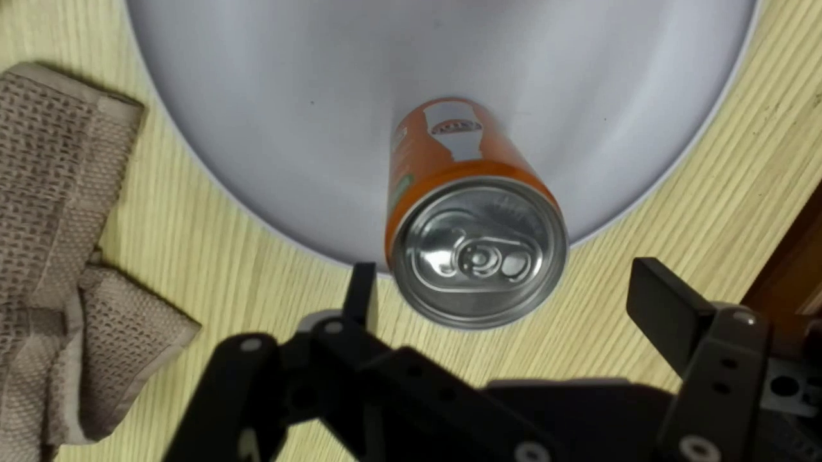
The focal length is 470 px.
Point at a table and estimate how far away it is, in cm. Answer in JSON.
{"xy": [212, 276], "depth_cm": 26.3}
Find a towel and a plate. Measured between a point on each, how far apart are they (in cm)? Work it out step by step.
Towel: at (58, 185), depth ≈ 22.3 cm
Plate: at (289, 141), depth ≈ 22.9 cm
Offset in the image plane ≈ 11.0 cm
Depth offset = 22.9 - 22.3 = 0.6 cm
Total distance = √(offset in the image plane² + depth offset²) = √(11.0² + 0.6²) = 11.0 cm
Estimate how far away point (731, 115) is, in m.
0.237
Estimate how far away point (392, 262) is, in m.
0.142
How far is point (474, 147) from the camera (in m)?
0.149
